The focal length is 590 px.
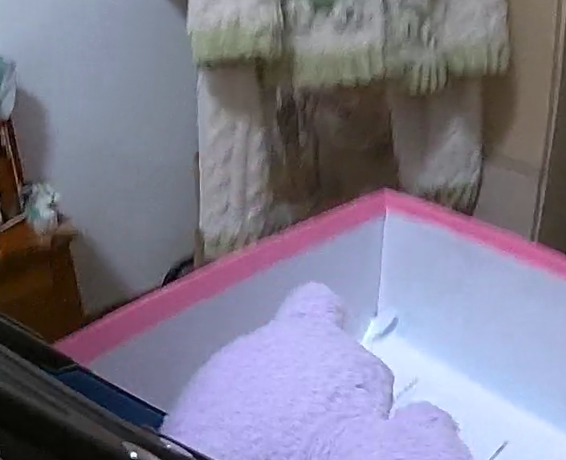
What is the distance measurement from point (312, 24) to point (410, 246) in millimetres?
574

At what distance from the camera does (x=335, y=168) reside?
1435 millimetres

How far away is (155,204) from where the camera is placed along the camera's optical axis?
1.53 meters

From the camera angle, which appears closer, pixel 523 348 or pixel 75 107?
pixel 523 348

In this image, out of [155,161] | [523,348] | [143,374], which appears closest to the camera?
[143,374]

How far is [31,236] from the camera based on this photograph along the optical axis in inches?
38.94

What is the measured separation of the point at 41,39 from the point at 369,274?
3.708ft

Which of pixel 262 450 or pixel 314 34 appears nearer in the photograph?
pixel 262 450

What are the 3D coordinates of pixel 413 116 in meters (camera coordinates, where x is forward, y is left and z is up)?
(1.127, -0.246, 0.226)

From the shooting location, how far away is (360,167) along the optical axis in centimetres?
138.6

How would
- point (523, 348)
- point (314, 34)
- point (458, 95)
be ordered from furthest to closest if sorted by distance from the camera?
point (458, 95) → point (314, 34) → point (523, 348)

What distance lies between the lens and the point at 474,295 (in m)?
0.34

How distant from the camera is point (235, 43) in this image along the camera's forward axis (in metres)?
0.79

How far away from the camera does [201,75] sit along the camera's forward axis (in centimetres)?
89.0

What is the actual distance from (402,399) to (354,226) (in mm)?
110

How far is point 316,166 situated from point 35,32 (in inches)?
29.28

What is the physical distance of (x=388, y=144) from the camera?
1309mm

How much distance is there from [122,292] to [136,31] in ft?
2.21

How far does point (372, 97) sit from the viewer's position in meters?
1.27

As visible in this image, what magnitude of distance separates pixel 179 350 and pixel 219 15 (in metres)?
0.61

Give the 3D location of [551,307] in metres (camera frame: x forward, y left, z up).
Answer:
(0.300, -0.145, -0.038)

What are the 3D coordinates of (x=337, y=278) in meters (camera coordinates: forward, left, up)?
(0.361, -0.033, -0.029)

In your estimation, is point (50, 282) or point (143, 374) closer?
point (143, 374)
